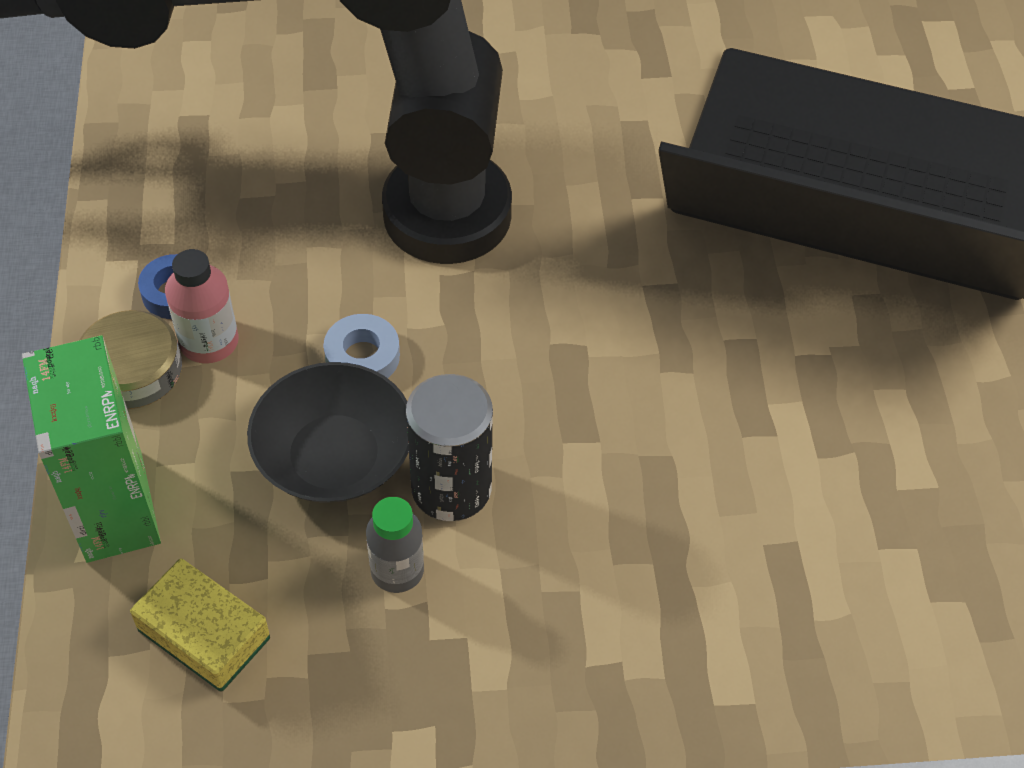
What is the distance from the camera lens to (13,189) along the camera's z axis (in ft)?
8.527

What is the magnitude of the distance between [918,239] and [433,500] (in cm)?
45.8

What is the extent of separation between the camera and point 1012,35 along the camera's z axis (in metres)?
1.596

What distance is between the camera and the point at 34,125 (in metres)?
2.684

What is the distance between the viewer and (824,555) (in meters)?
1.241

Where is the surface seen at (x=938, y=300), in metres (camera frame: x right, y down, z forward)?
(0.386, -0.076, 1.393)

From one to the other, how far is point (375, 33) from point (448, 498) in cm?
58.4

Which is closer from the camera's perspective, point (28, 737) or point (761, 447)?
point (28, 737)

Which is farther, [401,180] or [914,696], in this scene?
[401,180]

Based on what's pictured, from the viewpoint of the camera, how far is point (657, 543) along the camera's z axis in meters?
1.245

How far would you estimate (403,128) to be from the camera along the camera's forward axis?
127.7 cm

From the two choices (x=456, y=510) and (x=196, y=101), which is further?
(x=196, y=101)

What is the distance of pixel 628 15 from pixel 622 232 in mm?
296

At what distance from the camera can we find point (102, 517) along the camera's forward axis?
1.180m

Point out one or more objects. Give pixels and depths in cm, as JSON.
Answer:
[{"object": "can", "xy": [140, 354], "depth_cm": 129.9}, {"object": "sponge", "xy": [200, 624], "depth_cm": 115.8}]

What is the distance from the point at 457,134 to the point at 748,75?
39.6cm

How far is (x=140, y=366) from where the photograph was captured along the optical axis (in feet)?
4.240

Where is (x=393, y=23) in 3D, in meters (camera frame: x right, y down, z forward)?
(-0.091, -0.277, 1.184)
